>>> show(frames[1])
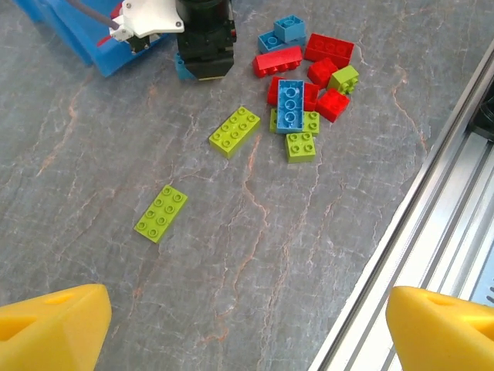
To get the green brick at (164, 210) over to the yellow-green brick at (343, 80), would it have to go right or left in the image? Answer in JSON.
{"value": "right"}

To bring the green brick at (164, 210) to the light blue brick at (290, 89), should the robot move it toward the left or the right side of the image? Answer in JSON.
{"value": "right"}

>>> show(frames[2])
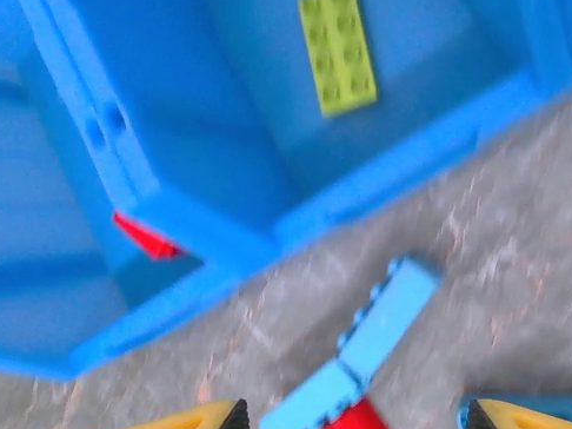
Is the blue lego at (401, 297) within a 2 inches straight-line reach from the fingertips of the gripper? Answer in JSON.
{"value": false}

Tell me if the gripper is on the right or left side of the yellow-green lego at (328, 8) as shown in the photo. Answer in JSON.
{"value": "right"}

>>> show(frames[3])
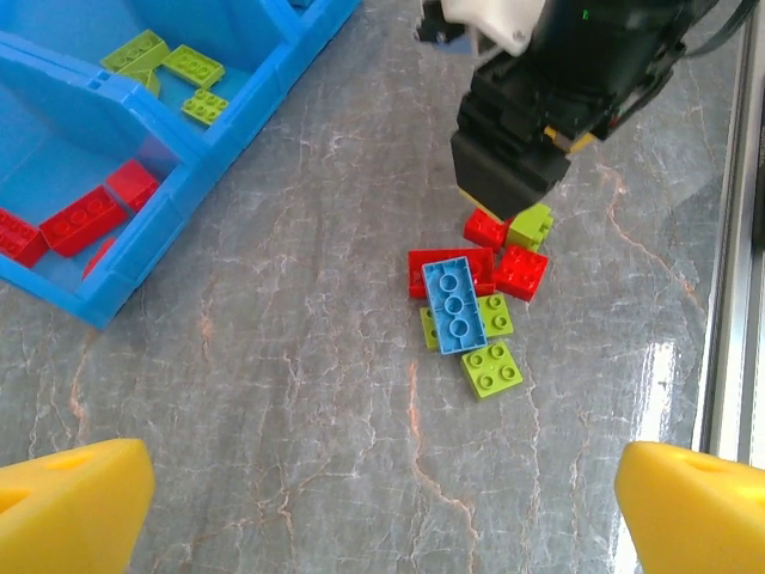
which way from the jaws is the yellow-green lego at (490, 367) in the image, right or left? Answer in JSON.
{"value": "right"}

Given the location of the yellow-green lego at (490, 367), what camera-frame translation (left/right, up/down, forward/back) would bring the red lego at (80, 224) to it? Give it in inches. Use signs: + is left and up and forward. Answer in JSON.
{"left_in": -13.1, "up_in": -4.3, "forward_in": -3.2}

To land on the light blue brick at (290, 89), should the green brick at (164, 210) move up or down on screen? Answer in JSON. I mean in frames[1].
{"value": "up"}

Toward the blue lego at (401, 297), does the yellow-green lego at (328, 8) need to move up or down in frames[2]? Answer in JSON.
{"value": "down"}

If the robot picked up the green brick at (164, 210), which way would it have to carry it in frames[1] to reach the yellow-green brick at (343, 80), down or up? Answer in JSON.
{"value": "up"}

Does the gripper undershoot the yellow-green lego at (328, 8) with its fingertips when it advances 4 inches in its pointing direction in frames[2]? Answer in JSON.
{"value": true}

